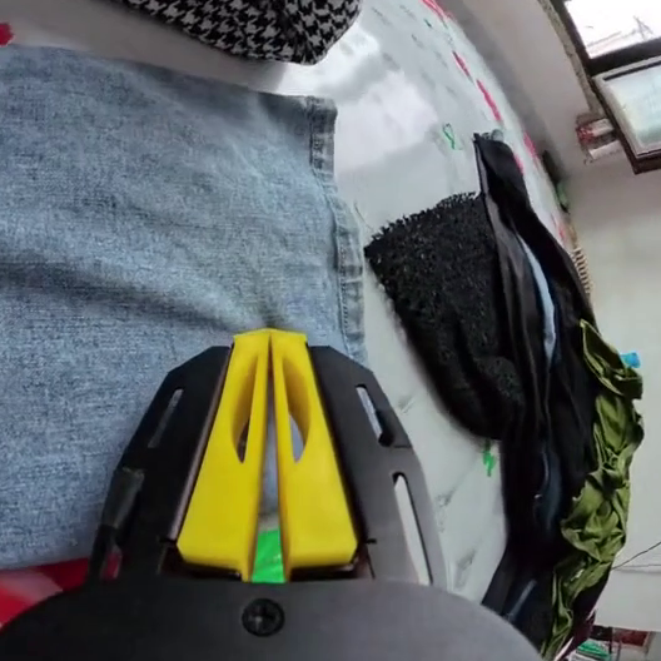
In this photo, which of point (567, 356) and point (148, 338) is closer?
point (148, 338)

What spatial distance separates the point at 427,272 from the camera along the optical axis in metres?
0.293

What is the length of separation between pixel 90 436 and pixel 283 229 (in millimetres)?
139

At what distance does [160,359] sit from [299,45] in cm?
20.2

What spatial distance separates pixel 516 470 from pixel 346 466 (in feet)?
1.417

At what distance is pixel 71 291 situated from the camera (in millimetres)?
104

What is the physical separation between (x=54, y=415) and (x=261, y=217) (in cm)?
13.4

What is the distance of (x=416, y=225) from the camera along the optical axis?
302 millimetres

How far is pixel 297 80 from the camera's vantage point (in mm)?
228

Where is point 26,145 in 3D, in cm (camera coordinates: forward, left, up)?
(9.4, 11.5, 7.7)

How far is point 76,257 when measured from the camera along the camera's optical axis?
104mm

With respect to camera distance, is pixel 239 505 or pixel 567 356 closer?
pixel 239 505

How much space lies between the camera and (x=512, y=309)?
414mm

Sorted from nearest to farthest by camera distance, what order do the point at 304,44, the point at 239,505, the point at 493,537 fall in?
the point at 239,505 → the point at 304,44 → the point at 493,537

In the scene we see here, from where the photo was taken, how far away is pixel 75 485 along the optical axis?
9.4 centimetres

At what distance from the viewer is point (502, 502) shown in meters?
0.399

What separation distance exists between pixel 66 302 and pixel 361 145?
248 mm

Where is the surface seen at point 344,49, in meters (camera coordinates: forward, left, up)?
(0.293, -0.029, 0.279)

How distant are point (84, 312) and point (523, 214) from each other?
605mm

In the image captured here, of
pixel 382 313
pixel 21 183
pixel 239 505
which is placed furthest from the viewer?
pixel 382 313

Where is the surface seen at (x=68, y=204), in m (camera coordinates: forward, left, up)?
(0.105, 0.098, 0.051)

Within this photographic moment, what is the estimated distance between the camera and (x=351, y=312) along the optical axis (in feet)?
0.717

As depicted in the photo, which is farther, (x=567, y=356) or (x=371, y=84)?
(x=567, y=356)
